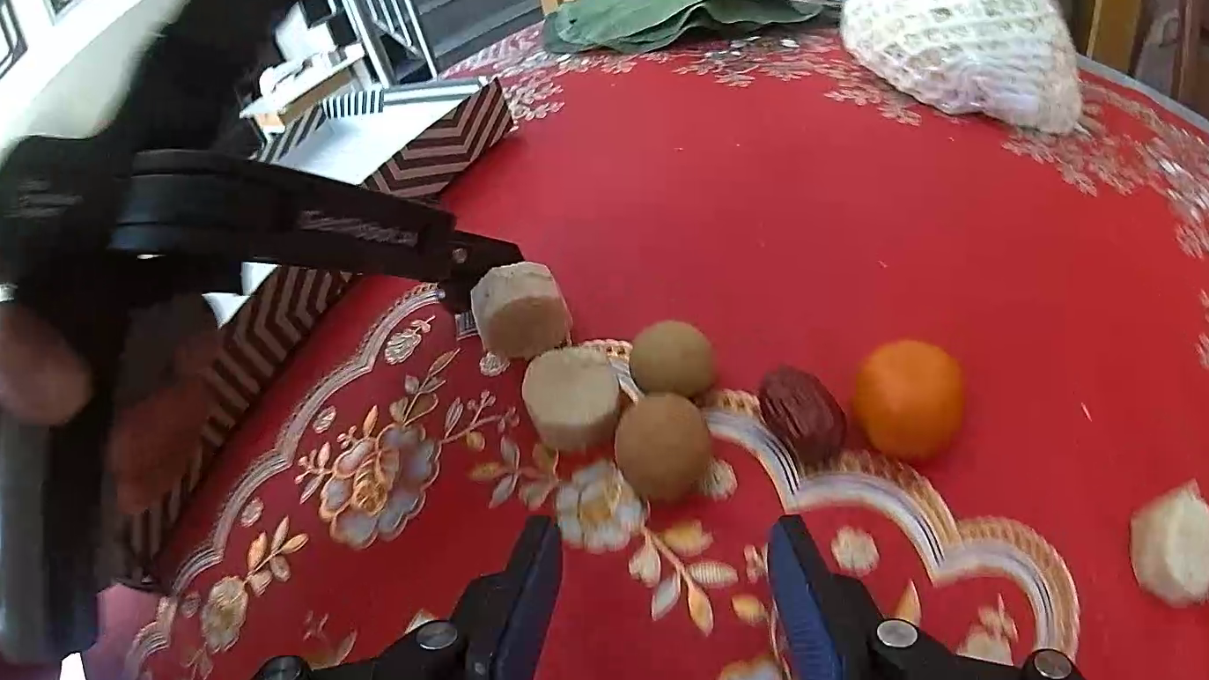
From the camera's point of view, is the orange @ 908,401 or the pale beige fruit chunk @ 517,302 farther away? the pale beige fruit chunk
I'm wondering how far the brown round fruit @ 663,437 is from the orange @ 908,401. 0.064 m
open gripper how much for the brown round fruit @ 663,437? 0.025 m
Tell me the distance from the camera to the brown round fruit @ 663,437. 0.136 m
